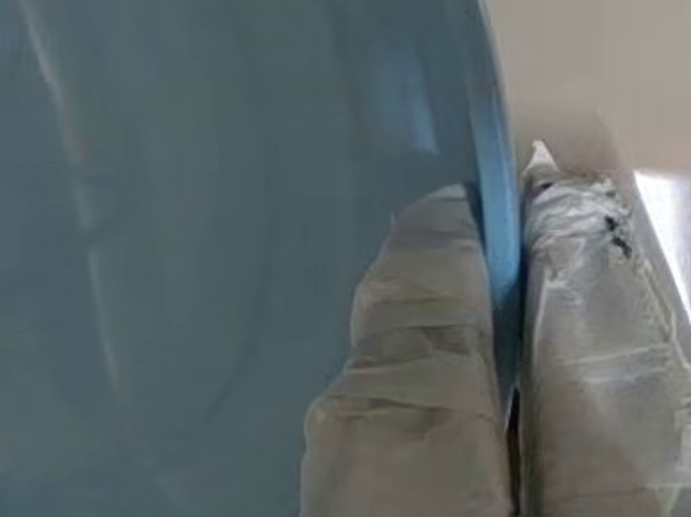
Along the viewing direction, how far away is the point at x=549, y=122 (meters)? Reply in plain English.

From the lens, the point at x=549, y=122 is about 0.203 m away.

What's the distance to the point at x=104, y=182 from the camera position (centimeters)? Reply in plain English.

From the viewpoint of this photo, the point at x=104, y=182 is 19.6 cm away.

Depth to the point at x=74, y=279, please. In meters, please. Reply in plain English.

The point at x=74, y=279 lies at roughly 0.203 m from the camera.

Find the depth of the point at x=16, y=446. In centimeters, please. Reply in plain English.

Measured from the camera, the point at x=16, y=446 is 21.3 cm away.

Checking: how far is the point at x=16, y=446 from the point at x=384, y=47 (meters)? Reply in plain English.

The straight-line distance between the point at x=16, y=446 and the point at x=384, y=47 is 0.106 m.

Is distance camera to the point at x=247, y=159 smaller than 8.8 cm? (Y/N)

N

